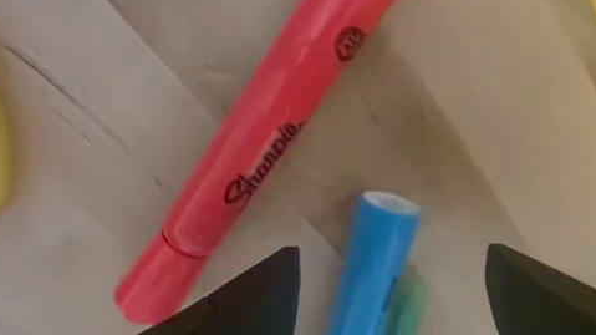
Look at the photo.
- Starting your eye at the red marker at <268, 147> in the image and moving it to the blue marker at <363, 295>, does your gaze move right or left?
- Right.
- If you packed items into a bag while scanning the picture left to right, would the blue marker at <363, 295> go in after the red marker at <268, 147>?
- Yes.
